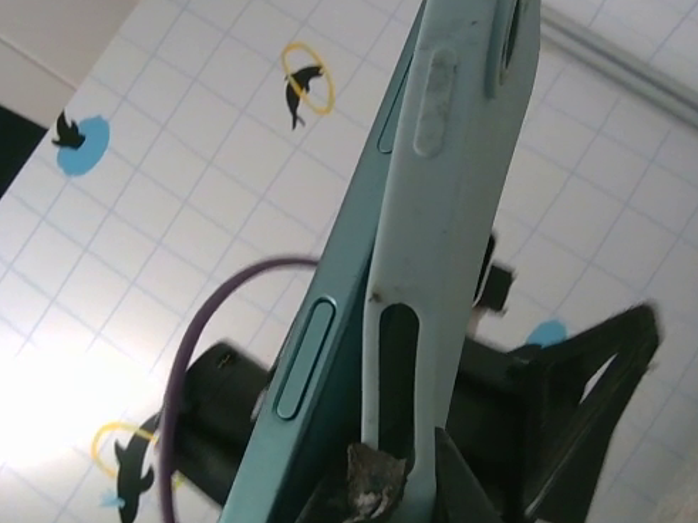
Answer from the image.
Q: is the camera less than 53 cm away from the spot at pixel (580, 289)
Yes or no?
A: No.
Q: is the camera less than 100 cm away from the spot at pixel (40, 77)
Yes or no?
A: No.
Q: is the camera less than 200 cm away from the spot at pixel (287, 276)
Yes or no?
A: Yes.
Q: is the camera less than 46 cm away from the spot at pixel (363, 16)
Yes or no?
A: No.
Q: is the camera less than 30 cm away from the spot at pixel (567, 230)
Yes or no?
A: No.
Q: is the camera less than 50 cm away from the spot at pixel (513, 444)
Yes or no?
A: Yes.
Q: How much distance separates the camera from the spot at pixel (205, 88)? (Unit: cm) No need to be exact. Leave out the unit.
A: 80
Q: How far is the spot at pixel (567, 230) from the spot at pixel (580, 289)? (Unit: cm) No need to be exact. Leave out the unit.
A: 8
